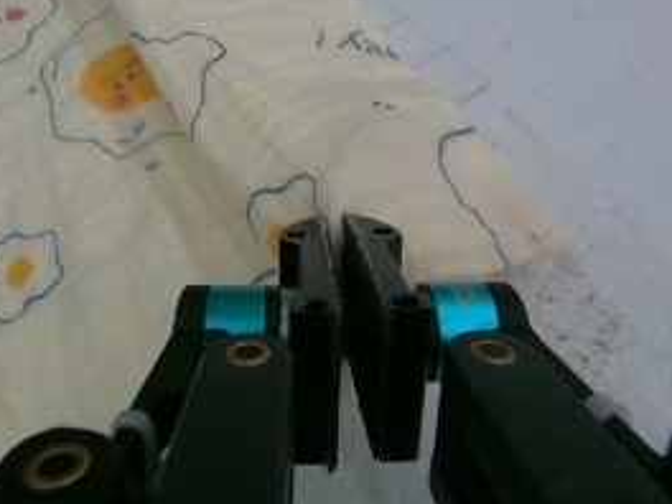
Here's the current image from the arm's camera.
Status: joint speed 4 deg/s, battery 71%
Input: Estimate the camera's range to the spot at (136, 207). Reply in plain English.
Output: The spot at (136, 207) sits about 6.2 in away.
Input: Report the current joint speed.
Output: 4 deg/s
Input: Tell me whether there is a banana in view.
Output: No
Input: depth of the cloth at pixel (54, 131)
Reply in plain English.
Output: The depth is 7.1 in.
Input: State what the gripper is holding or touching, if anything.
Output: Nothing clearly held; its jaws are over the cloth
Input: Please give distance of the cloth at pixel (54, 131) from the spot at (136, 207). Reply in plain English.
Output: My estimate is 2.0 in.
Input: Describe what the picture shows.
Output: A black robot gripper with shiny blue parts is over a cream cloth printed with fried-egg drawings, spread on a pale surface.
